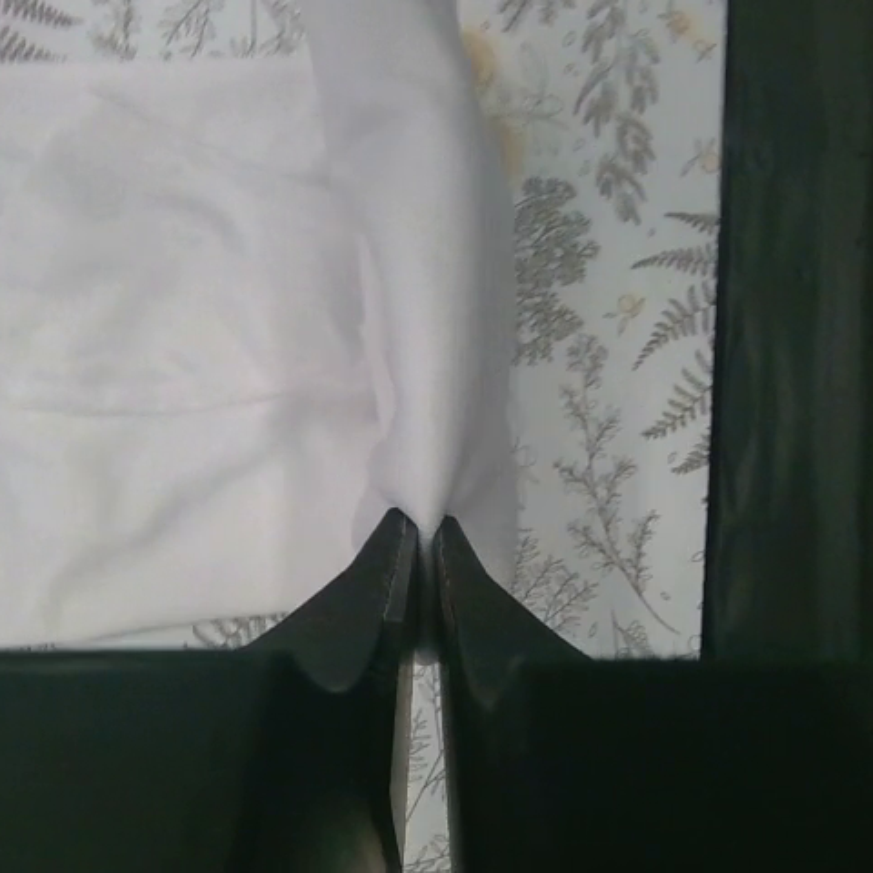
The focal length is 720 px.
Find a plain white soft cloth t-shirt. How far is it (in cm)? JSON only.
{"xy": [200, 295], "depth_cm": 29.5}
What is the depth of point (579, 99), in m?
0.31
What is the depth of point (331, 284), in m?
0.30
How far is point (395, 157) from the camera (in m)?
0.14
